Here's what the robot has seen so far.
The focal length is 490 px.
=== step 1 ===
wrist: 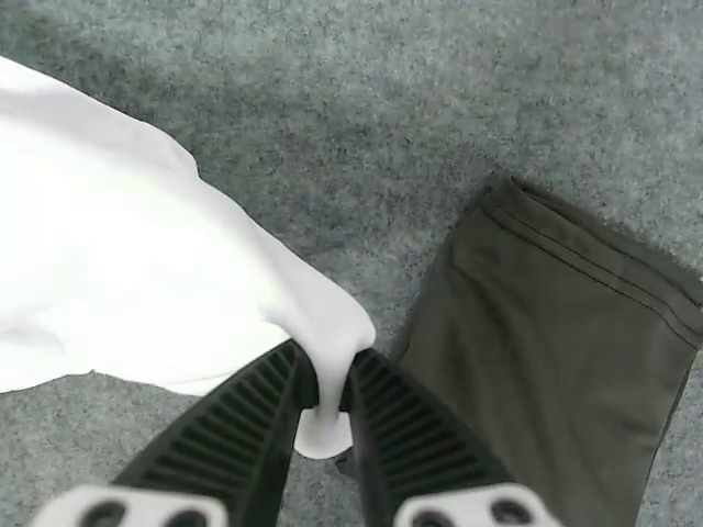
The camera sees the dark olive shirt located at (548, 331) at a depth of 25.5cm.
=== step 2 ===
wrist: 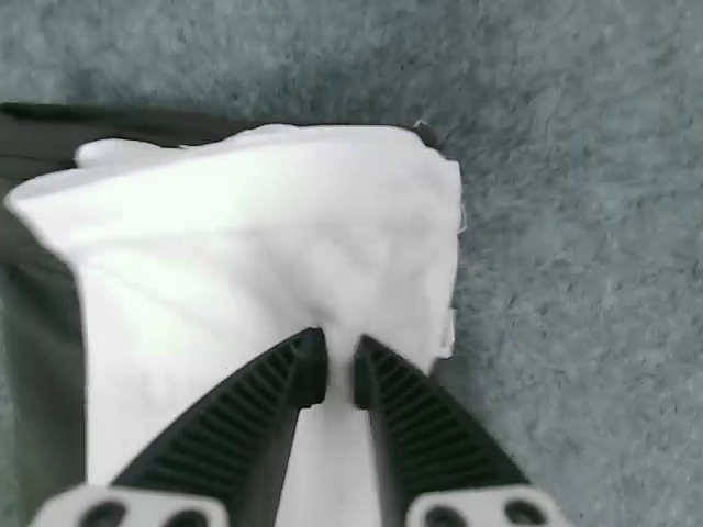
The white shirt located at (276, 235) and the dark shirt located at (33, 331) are 9.4cm apart.
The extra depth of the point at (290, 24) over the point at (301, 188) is 4.6cm.
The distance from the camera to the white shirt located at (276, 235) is 14.6cm.
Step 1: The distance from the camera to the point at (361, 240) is 25.6cm.
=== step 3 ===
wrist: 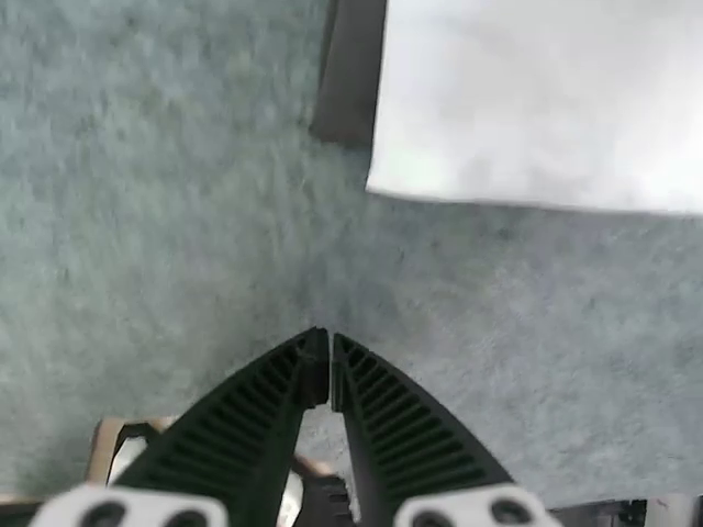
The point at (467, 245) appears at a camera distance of 22.1cm.
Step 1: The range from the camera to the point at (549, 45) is 26.1cm.
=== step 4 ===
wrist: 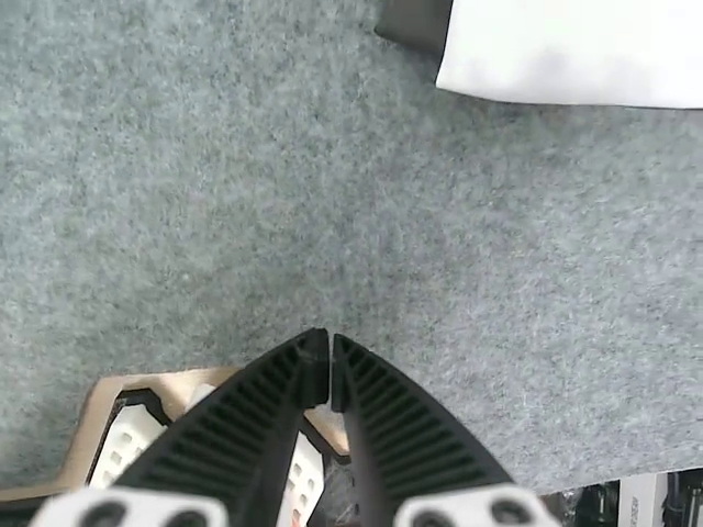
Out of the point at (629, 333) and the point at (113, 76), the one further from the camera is the point at (629, 333).
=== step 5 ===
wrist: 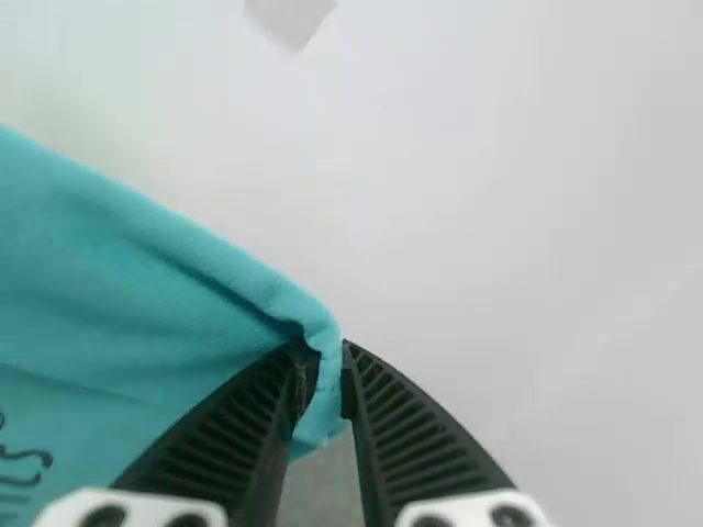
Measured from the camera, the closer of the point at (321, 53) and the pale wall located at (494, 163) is the point at (321, 53).
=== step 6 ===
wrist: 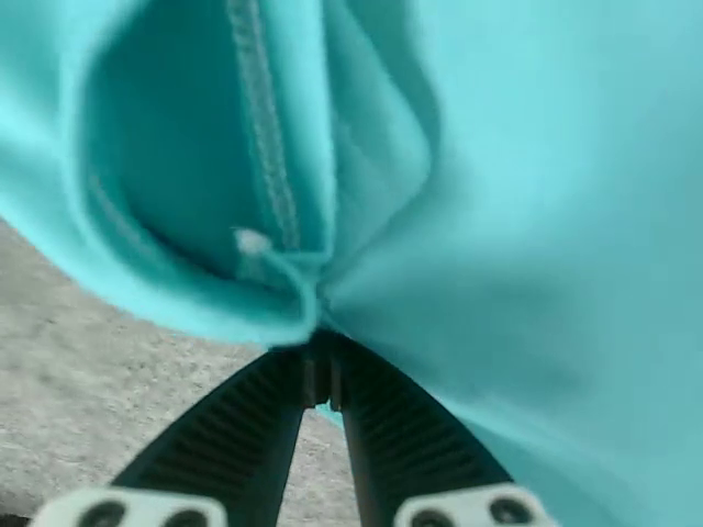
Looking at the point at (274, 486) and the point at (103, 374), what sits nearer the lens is the point at (274, 486).
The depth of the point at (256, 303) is 12.0cm.
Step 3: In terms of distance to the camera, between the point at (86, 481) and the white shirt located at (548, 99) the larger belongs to the point at (86, 481).
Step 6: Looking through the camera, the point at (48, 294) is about 13.0cm away.
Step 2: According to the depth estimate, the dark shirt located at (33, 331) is 16.8cm from the camera.
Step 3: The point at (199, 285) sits 22.9cm from the camera.
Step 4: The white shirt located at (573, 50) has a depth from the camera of 17.4cm.
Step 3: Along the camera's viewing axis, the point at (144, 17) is 18.5cm out.
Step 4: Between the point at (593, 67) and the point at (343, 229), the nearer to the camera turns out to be the point at (593, 67).
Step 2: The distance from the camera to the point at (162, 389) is 15.7cm.
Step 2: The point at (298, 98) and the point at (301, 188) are 6.4cm apart.
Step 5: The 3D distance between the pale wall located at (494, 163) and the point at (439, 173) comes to 5.6cm.
